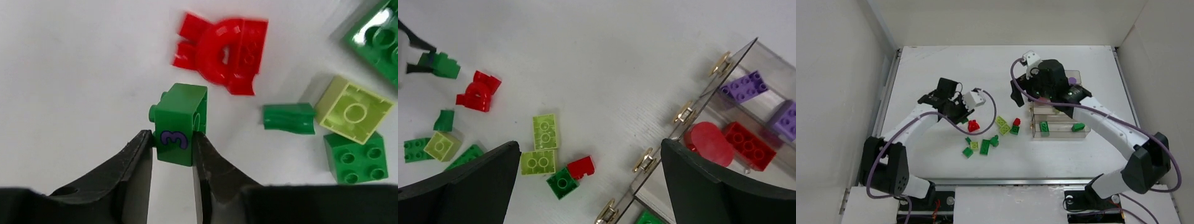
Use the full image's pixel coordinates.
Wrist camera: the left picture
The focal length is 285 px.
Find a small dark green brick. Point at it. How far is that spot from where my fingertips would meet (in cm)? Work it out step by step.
Where the fingertips would meet: at (171, 137), depth ≈ 14.9 cm
Small dark green brick: at (180, 124), depth ≈ 13.4 cm
Forward = object depth − fingertip depth = 13.4 − 14.9 = -1.5 cm
Right of the fingertips ≈ 0.5 cm
Down from the fingertips ≈ -0.8 cm
Distance = √(forward² + right² + down²) = √((-1.5)² + 0.5² + (-0.8)²) = 1.8 cm
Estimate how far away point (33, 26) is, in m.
0.209
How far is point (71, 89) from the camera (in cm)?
22.2
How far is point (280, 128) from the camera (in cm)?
19.5
